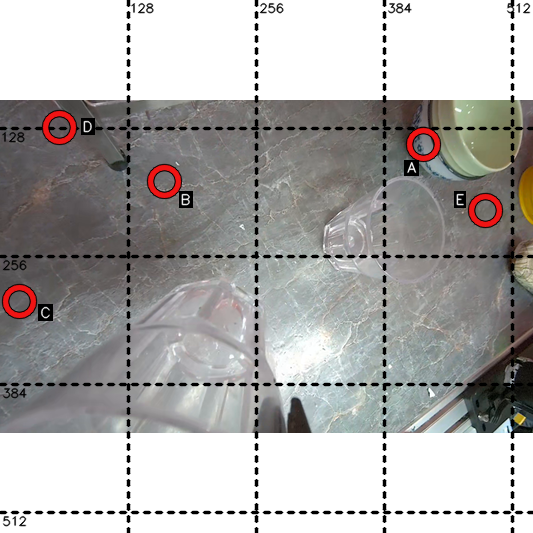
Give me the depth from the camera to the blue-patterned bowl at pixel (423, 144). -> 10.9 in
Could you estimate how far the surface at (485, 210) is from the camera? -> 14.2 in
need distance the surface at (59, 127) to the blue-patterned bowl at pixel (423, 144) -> 13.8 in
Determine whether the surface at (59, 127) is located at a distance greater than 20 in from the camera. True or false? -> False
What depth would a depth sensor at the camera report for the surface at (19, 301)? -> 8.2 in
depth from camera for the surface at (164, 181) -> 9.5 in
